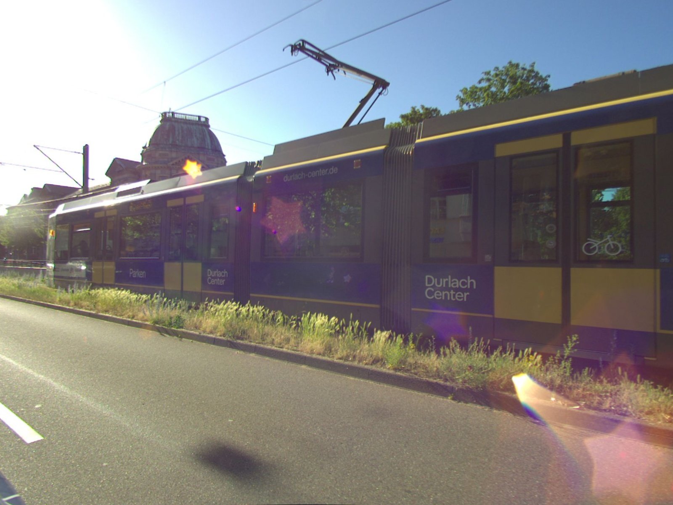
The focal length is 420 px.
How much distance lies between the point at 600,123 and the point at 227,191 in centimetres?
646

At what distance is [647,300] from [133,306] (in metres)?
9.17

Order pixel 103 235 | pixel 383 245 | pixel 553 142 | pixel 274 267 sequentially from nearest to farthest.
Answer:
pixel 553 142 < pixel 383 245 < pixel 274 267 < pixel 103 235

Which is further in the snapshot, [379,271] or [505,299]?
[379,271]

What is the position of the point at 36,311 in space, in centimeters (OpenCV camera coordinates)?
(-779, 148, 1043)

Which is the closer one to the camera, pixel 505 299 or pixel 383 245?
pixel 505 299

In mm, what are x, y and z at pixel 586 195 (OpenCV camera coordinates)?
(2688, -592, 4705)

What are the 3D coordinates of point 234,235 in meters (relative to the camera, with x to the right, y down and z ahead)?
(-2.06, -0.32, 8.30)

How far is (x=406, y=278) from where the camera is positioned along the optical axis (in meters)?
5.97

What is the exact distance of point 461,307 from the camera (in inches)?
215

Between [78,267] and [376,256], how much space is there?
438 inches

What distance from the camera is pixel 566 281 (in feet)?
15.7

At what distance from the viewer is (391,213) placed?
6182mm

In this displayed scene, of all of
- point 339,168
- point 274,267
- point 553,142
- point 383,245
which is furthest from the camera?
point 274,267

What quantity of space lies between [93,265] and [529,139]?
12134mm

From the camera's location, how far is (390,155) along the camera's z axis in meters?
6.19

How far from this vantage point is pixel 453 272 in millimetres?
5543

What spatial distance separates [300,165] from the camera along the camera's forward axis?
7.28m

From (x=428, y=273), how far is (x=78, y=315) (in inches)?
328

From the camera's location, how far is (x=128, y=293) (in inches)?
385

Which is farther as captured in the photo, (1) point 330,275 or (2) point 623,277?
(1) point 330,275

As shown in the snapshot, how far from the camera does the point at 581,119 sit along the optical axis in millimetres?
4807

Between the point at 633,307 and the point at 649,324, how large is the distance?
0.20 m
